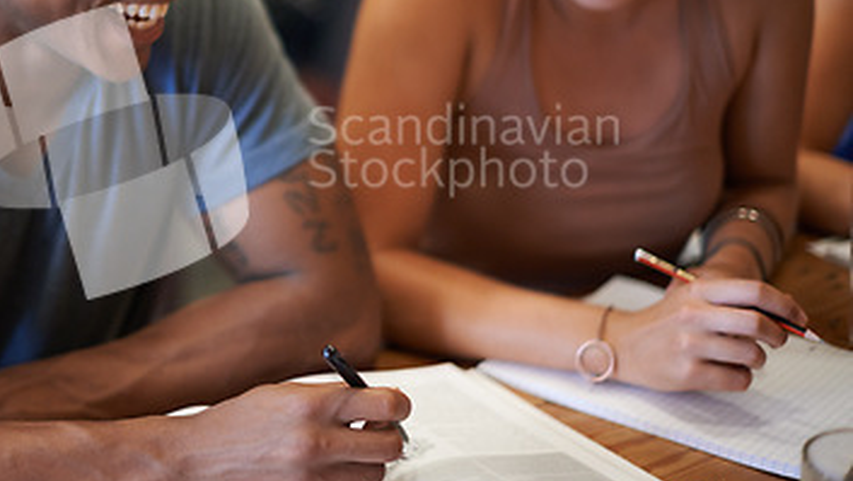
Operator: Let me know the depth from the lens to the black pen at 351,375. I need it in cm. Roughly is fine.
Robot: ~142 centimeters
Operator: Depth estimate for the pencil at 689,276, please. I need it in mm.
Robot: ~1587 millimeters
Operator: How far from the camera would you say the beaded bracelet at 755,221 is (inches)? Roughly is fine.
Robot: ~70 inches
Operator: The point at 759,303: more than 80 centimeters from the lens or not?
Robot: yes
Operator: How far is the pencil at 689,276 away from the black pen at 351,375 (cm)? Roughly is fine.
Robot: ~32 centimeters
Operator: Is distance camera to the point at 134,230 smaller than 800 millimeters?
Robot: no
